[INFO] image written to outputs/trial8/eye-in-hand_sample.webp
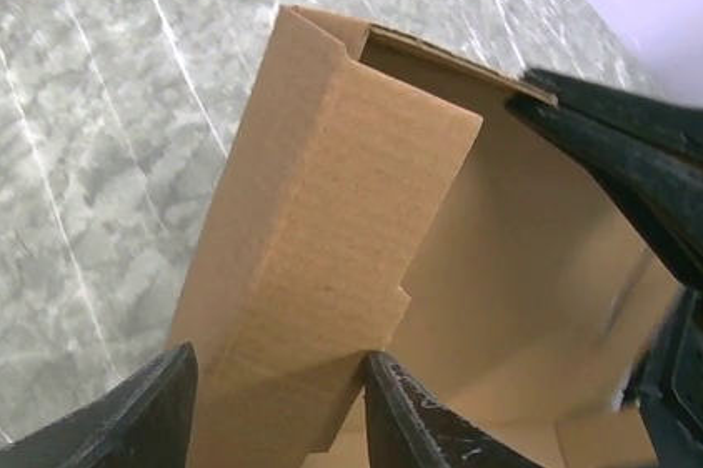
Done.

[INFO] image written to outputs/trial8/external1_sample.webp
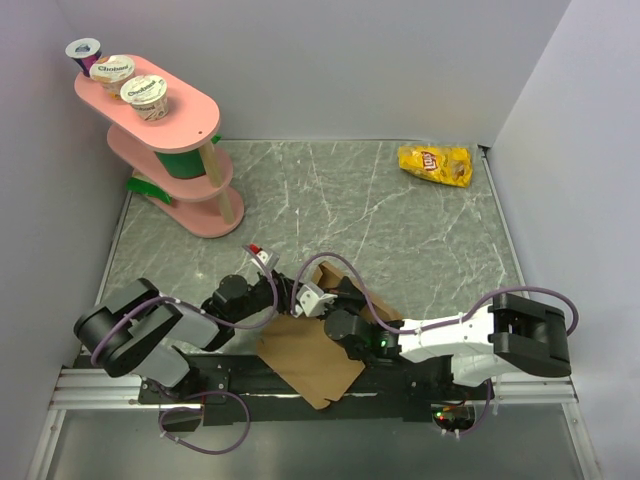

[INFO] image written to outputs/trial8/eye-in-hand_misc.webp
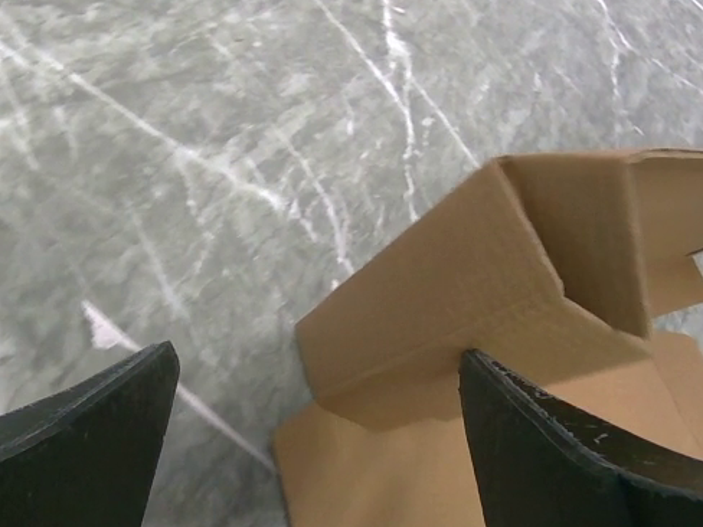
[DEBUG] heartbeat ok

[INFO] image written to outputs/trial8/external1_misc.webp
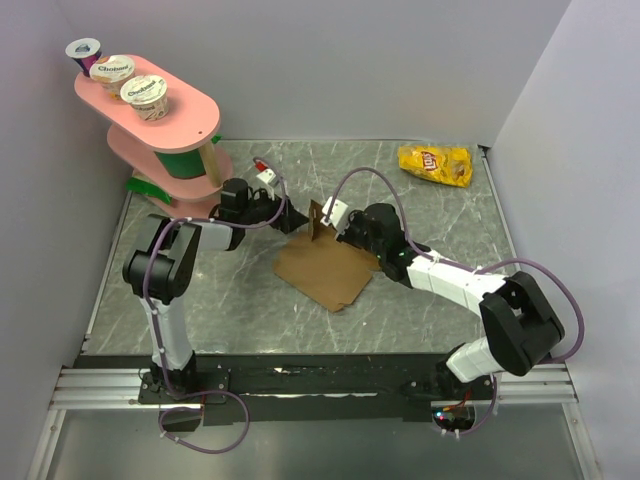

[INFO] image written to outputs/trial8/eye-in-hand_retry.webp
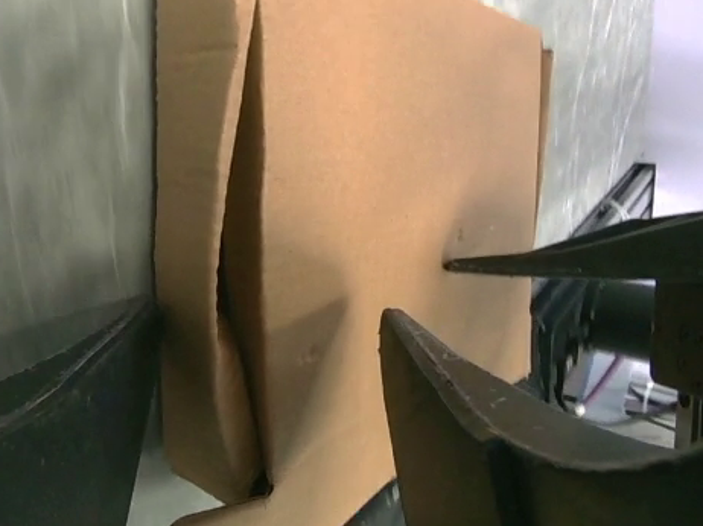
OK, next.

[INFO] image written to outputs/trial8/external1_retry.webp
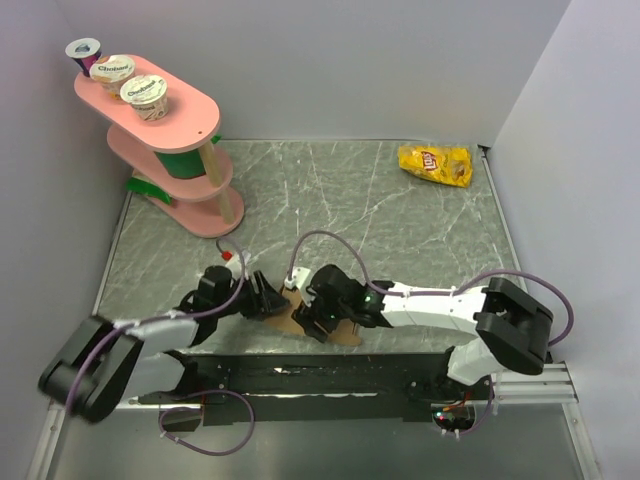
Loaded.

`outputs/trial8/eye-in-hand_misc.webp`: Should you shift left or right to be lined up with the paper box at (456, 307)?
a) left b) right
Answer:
b
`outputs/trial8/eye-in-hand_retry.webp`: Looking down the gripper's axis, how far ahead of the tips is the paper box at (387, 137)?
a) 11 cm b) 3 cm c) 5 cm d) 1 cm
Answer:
c
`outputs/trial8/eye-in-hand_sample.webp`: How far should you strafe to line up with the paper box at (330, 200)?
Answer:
1 cm to the right
